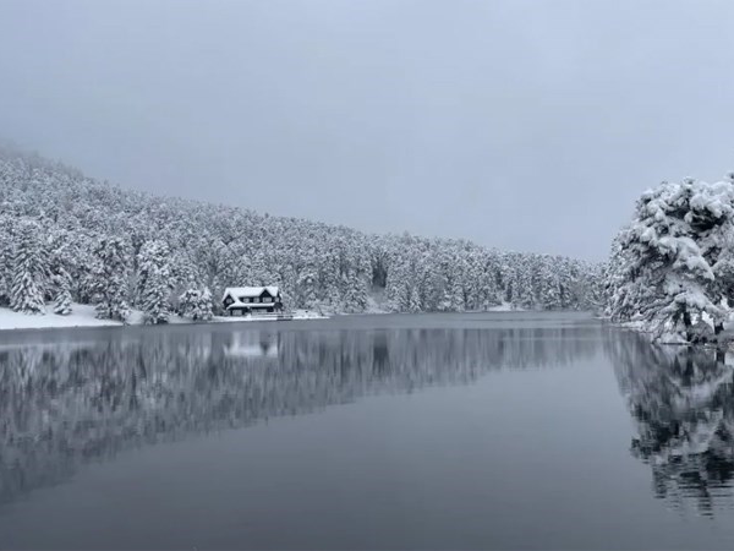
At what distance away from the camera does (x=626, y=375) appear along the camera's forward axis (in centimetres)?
2829

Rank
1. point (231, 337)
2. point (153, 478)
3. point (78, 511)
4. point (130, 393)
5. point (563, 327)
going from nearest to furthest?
point (78, 511), point (153, 478), point (130, 393), point (231, 337), point (563, 327)

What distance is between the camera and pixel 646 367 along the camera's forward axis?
101ft

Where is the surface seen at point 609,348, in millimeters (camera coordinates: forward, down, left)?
(43431, 4428, -14768)

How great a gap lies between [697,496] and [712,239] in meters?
35.3

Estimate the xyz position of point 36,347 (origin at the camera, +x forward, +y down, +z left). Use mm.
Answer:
(50301, 4864, 22442)

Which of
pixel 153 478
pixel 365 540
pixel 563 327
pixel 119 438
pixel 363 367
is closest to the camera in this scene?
pixel 365 540

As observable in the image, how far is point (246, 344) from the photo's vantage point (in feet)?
169

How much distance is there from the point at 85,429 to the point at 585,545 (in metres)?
13.2

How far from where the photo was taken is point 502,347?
149 feet

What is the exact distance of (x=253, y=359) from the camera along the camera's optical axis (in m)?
38.0

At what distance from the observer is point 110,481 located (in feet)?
41.6

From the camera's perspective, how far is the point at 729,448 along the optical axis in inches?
536

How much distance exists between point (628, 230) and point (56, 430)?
120ft

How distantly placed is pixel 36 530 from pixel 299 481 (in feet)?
13.4

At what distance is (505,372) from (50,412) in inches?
686

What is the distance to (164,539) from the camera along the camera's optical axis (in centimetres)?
939

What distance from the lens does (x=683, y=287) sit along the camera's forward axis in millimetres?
40681

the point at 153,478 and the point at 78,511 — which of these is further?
the point at 153,478

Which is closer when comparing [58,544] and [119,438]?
[58,544]

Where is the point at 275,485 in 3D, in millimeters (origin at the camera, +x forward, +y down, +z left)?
(12121, 3487, 1509)

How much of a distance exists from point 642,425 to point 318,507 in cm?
960

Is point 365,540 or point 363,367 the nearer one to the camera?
point 365,540
